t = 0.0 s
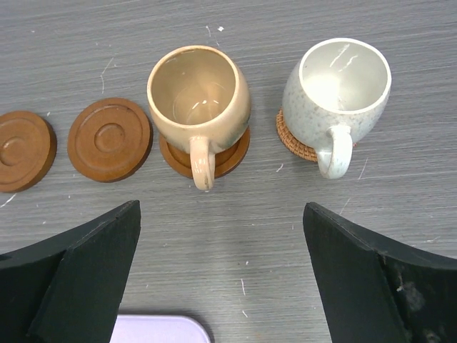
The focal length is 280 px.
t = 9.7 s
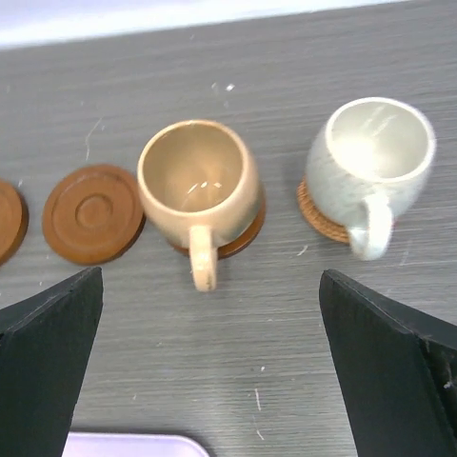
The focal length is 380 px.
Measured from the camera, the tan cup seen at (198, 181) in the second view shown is 14 inches away.
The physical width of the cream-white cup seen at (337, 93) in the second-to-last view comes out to 3 inches.
